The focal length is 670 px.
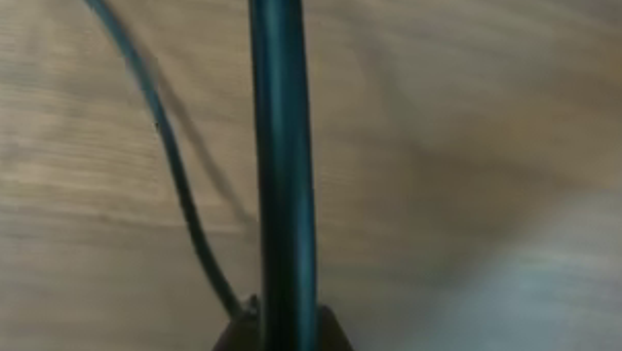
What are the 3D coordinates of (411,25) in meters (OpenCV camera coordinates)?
(0.052, -0.078, 0.343)

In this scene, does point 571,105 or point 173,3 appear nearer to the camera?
point 173,3

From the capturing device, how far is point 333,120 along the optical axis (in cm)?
33.7

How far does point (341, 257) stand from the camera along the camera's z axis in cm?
35.3

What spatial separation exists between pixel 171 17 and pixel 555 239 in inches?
10.09

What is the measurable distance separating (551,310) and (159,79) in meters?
0.268

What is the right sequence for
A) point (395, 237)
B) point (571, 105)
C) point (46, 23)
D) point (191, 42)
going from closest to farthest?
point (46, 23)
point (191, 42)
point (395, 237)
point (571, 105)

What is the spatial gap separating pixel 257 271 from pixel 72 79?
0.423 ft

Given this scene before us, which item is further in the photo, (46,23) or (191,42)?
(191,42)

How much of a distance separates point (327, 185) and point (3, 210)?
0.500 feet

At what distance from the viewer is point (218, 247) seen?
0.328 metres

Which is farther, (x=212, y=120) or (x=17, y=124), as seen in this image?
(x=212, y=120)

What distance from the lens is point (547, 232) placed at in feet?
1.308

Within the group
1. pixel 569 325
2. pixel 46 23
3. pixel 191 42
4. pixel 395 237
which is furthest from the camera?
pixel 569 325

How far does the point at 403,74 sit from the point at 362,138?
0.040 meters

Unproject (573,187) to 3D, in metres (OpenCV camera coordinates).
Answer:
(0.155, 0.007, 0.401)

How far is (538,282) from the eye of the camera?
0.403 metres

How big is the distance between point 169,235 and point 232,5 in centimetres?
11.3

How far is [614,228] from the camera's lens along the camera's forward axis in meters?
0.417

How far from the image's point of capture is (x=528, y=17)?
0.368 meters

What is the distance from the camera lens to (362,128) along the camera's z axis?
344mm

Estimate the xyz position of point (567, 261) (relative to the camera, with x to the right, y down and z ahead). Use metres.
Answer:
(0.153, 0.050, 0.408)

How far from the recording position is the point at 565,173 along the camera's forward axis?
0.396 metres
